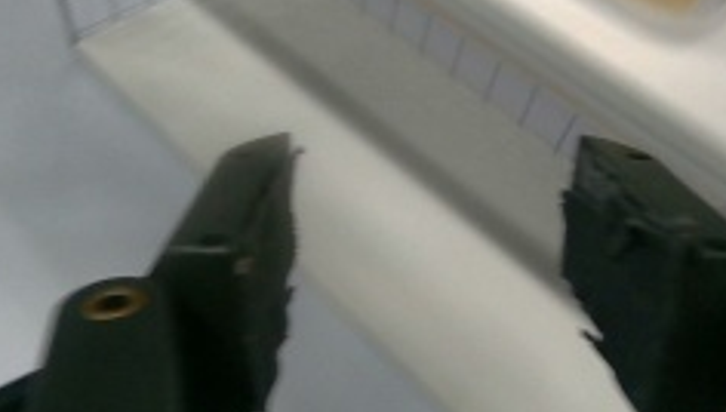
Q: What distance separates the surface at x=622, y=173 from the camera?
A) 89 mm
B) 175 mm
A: A)
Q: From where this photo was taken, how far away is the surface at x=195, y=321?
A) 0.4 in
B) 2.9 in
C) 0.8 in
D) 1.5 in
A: B)
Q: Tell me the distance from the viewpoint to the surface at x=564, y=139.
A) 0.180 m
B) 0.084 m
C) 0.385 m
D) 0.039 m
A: C)
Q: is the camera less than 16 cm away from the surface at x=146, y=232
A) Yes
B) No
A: B)
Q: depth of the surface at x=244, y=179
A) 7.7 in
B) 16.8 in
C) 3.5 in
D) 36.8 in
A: C)
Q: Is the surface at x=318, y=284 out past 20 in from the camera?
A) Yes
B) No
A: B)
